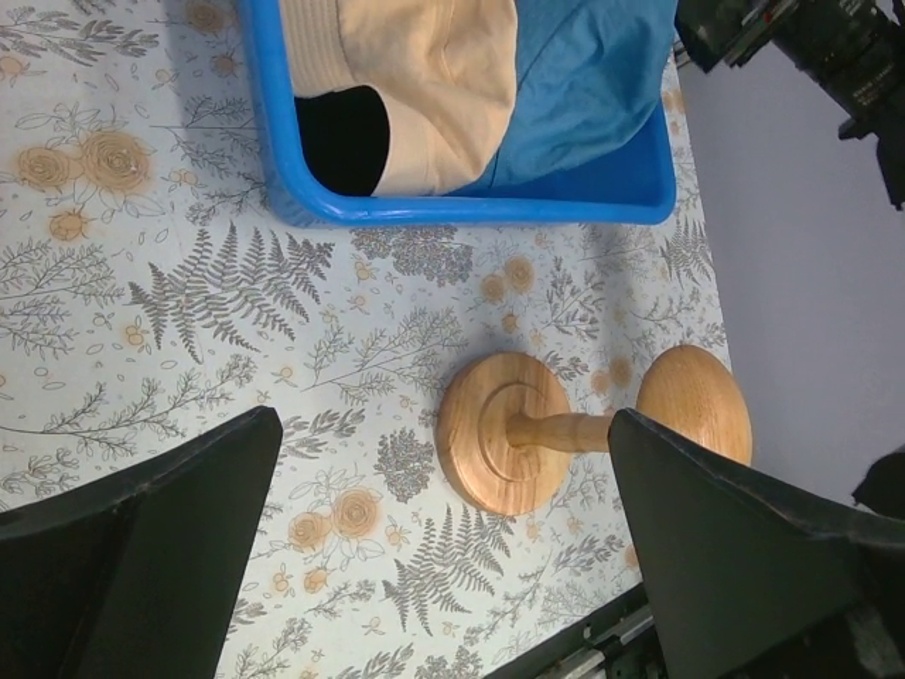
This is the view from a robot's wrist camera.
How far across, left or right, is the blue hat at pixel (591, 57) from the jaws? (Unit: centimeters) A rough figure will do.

Right 12 centimeters.

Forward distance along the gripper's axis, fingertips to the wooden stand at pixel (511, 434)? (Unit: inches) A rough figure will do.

About 7 inches.

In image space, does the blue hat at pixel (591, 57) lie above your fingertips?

Yes.

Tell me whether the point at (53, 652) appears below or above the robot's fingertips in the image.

Below.

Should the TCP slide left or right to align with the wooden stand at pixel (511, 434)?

Right.

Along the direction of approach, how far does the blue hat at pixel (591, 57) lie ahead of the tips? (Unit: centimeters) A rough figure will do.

About 40 centimeters.

